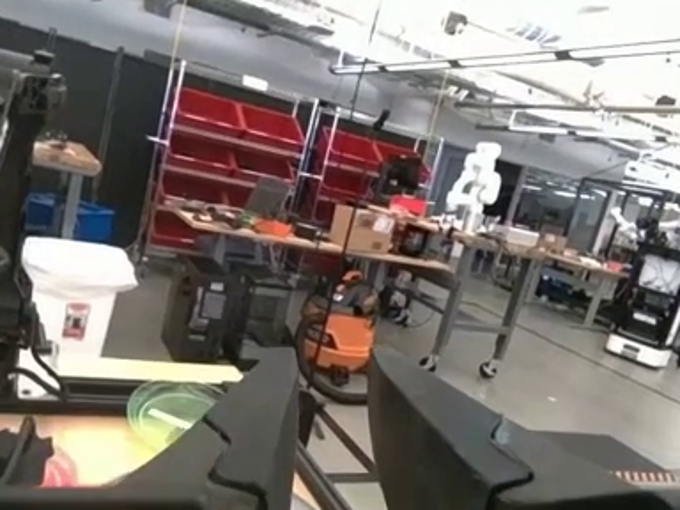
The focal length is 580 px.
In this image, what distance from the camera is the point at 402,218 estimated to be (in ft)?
12.79

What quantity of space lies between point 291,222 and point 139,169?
6.370ft

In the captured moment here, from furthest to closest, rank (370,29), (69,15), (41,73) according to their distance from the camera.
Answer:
(370,29), (69,15), (41,73)

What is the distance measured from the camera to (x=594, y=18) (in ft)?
15.26

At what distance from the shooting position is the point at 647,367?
5.48m

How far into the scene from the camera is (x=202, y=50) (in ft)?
16.91

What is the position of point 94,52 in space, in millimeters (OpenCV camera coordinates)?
(-2086, -1726, 4674)

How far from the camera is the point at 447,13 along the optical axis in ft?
16.57

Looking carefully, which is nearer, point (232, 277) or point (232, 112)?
point (232, 277)

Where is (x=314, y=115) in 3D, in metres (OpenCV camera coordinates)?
(-0.252, -1.278, 5.308)

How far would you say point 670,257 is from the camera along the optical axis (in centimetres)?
598.1

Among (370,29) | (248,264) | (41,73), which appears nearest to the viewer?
(41,73)

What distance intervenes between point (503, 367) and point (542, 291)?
8.870 ft

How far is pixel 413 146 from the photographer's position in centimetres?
590.3

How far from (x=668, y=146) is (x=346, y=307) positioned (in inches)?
167.03

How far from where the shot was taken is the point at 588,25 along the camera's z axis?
4747 millimetres

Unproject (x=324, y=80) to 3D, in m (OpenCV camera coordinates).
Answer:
(-0.164, -1.710, 5.671)

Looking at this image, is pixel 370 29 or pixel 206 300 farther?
pixel 370 29

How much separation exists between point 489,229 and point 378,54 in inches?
96.95

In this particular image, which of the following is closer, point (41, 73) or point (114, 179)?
point (41, 73)

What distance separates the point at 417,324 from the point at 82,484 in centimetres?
439.5

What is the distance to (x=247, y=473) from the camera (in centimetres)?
5.9

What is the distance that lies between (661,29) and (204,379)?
4.90 metres
